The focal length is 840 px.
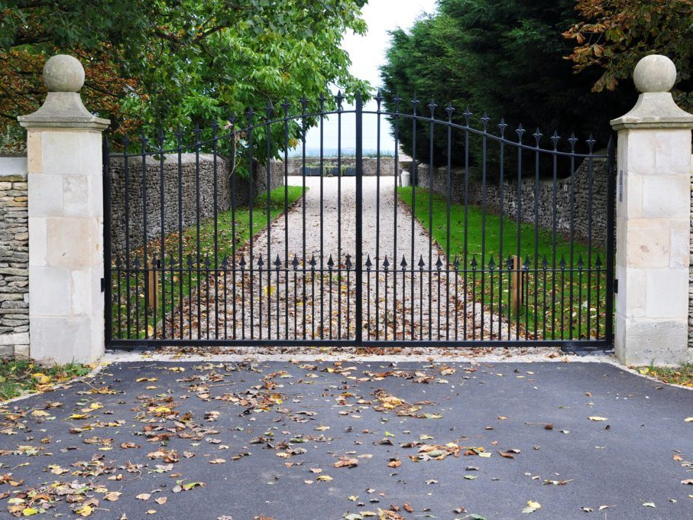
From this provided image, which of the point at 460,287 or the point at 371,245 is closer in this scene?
the point at 460,287

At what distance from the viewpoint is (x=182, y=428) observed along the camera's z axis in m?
6.46

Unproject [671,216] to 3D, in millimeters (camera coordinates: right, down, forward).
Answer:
(3189, -430, 8203)

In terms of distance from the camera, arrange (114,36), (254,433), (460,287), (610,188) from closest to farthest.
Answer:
(254,433), (610,188), (114,36), (460,287)

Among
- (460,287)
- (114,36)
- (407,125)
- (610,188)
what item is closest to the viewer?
(610,188)

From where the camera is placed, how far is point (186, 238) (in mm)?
16204

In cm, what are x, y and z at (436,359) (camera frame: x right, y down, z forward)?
(95, 104, 882)

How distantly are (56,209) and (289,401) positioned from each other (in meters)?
3.08

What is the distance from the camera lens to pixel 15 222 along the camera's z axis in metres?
8.30

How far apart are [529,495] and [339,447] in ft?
4.87

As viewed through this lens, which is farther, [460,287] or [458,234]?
[458,234]

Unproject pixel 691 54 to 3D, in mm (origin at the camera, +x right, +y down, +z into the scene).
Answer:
(4799, -2857, 11656)

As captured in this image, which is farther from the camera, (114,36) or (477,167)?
(477,167)

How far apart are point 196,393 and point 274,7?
5448mm

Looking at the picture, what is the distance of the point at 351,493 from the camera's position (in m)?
5.14

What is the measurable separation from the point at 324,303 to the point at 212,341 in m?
3.90

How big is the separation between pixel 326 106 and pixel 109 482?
58.8 ft

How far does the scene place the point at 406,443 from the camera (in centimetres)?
610

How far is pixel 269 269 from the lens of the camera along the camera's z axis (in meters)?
8.60

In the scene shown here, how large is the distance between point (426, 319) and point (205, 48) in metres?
5.06

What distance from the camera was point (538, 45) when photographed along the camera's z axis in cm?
1473

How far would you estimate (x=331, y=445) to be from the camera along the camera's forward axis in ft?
19.9

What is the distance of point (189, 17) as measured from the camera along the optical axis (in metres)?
11.4
